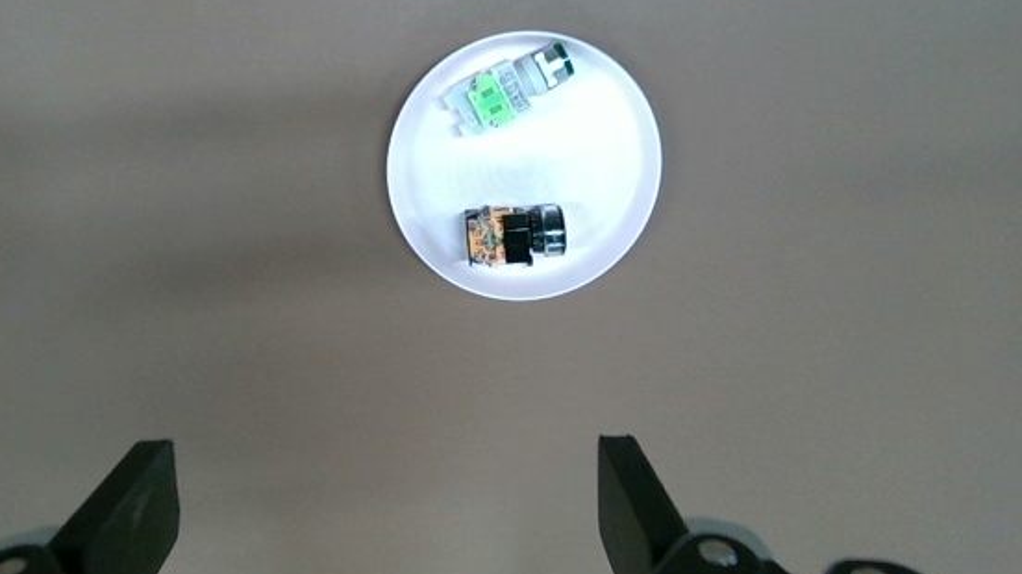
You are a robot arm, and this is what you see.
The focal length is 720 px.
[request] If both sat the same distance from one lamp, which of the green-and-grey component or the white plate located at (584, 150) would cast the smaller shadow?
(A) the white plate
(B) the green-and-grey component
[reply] B
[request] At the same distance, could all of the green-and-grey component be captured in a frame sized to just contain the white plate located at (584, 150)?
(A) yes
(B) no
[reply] A
